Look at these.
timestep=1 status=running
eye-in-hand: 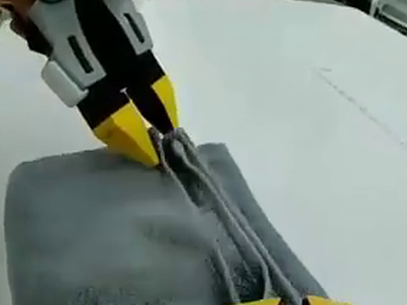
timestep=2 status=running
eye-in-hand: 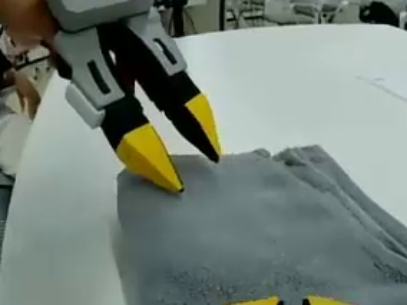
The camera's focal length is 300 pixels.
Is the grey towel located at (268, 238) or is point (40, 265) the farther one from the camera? point (40, 265)
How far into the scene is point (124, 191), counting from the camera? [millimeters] 221 millimeters
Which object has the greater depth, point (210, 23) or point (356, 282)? point (210, 23)
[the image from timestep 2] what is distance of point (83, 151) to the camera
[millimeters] 366 millimeters
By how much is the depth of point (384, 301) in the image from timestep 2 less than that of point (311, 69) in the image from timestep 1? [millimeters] 346 millimeters
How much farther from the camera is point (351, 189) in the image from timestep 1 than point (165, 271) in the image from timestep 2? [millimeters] 98 millimeters
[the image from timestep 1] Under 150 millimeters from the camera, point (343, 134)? no
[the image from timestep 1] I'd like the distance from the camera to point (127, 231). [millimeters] 184 millimeters
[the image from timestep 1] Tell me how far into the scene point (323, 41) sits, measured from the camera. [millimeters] 588 millimeters
